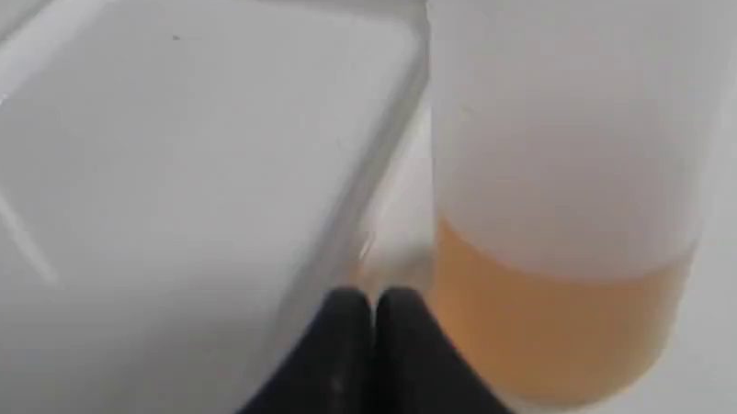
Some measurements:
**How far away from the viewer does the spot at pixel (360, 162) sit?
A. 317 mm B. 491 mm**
A.

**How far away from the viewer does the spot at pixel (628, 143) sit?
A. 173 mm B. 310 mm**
A.

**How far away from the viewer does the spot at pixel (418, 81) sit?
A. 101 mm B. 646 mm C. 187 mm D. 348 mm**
D.

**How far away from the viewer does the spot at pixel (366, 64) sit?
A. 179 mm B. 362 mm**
B.

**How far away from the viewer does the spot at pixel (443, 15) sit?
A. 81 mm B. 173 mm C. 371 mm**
B.

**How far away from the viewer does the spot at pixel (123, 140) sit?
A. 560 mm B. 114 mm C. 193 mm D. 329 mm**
D.

